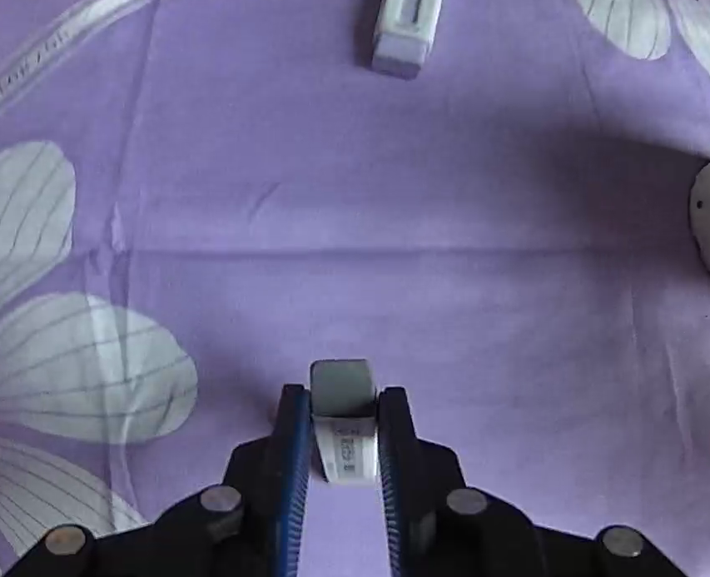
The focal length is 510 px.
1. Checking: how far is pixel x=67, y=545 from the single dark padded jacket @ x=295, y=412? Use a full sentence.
I don't see a single dark padded jacket.
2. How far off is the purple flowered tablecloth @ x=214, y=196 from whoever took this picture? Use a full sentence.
Seen from the camera, the purple flowered tablecloth @ x=214, y=196 lies at a depth of 6.7 inches.
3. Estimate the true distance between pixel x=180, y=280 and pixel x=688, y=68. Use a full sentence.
The actual distance between pixel x=180, y=280 and pixel x=688, y=68 is close to 10.0 inches.
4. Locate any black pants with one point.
I don't see the black pants anywhere in the frame.
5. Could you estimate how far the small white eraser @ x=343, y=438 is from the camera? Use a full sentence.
The small white eraser @ x=343, y=438 has a depth from the camera of 4.9 inches.
